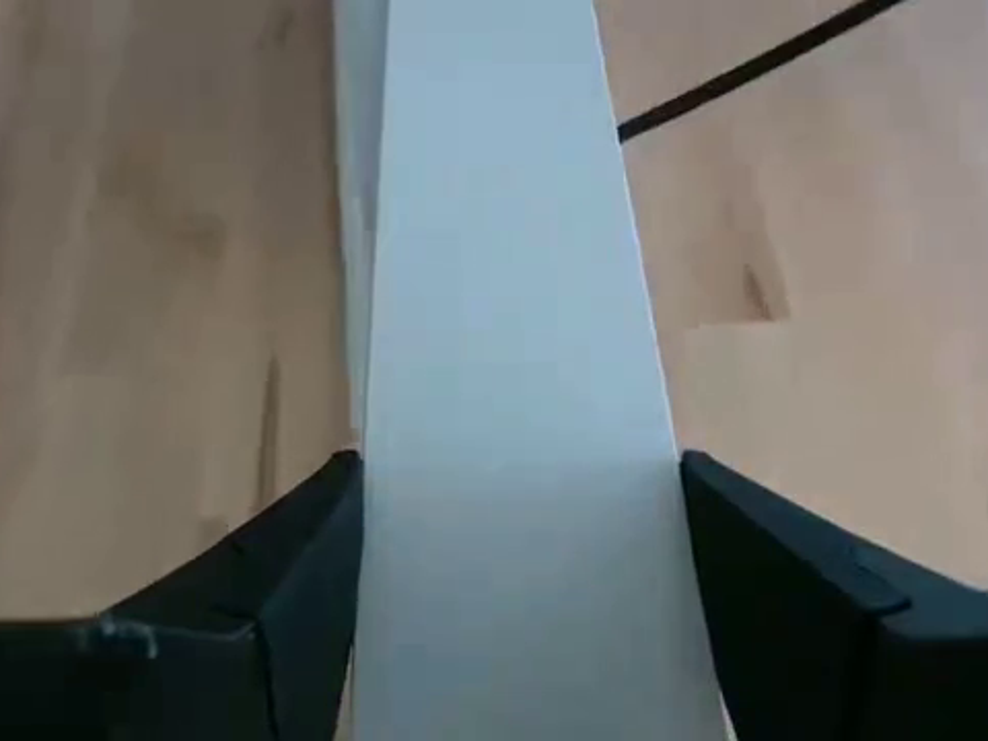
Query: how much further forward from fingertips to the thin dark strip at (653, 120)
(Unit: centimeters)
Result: around 15 centimeters
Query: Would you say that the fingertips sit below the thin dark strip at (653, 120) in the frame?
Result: yes
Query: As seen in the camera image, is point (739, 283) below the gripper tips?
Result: no
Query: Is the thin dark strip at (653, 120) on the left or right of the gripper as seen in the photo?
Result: right
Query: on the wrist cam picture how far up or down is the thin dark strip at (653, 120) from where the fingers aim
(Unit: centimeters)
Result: up by 6 centimeters
